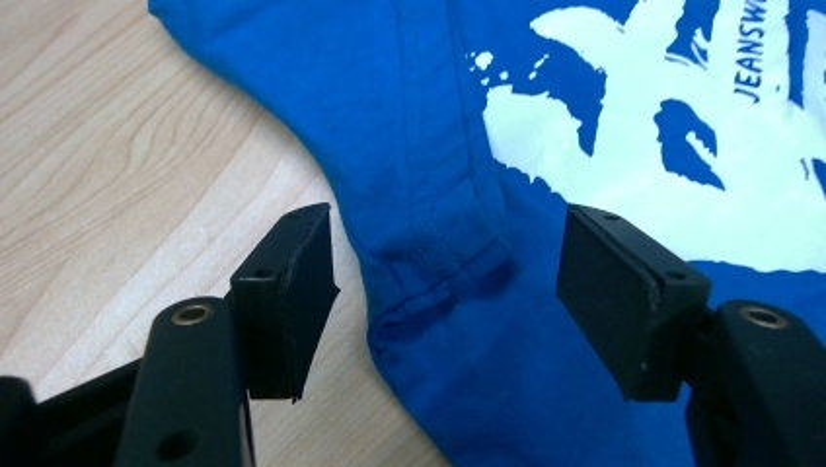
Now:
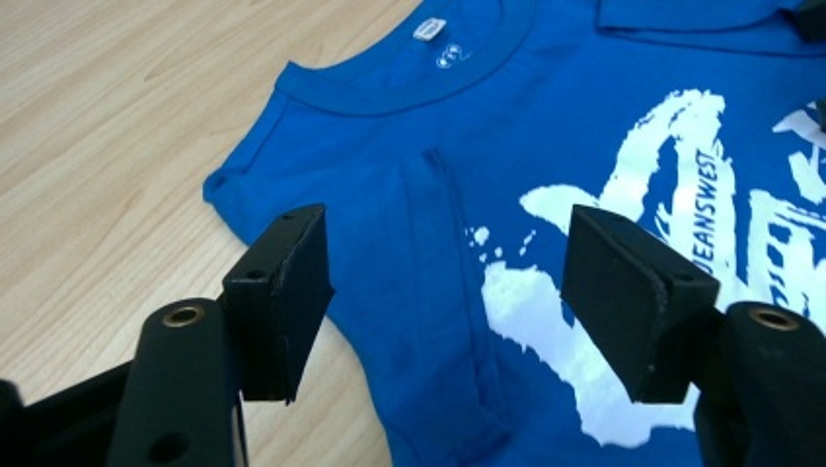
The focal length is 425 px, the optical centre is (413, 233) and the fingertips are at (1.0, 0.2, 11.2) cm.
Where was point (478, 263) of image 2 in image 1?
[479, 87]
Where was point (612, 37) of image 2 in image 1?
out of view
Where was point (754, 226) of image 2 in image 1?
[811, 48]
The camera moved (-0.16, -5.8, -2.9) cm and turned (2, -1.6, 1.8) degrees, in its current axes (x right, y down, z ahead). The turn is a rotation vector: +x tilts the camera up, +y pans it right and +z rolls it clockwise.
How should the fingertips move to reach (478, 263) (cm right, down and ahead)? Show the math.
In image 1: (479, 87)
Lens distortion: small
With the camera's turn undone = (479, 87) rotated by (-2, 1.6, -1.8) degrees = (486, 101)
Disparity in y = 101 - 263 = -162 px
Pixels from centre = 101 - 233 = -132 px
Depth = (focal length · move down - pixels from centre · move ahead) / disparity = (425 · (-5.8) - (-132) · (-2.9)) / (-162) = (-2465 - 382.8) / (-162) = -2847.8 / (-162) = 17.6 cm
Right of the camera = (x - centre x) · depth / focal length = (478 - 413) · 17.6 / 425 = 2.7 cm
Down from the camera = (y - centre y) · depth / focal length = (263 - 233) · 17.6 / 425 = 1.2 cm
From the fingertips = (right, down, depth) - fingertips = (2.7, 1.2, 17.6) - (1.0, 0.2, 11.2) = (1.7, 1.0, 6.4) cm
Between the fingers? no
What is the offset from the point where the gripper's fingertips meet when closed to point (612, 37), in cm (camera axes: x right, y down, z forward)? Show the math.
In image 1: out of view, so can't triangulate
Depth by eye ≈ 21.2 cm
Right of the camera ≈ 10.1 cm
Down from the camera ≈ -9.9 cm
From the fingertips = (right, down, depth) - fingertips = (10.1, -9.9, 21.2) - (1.0, 0.2, 11.2) = (9.1, -10.1, 10.0) cm
Between the fingers? no
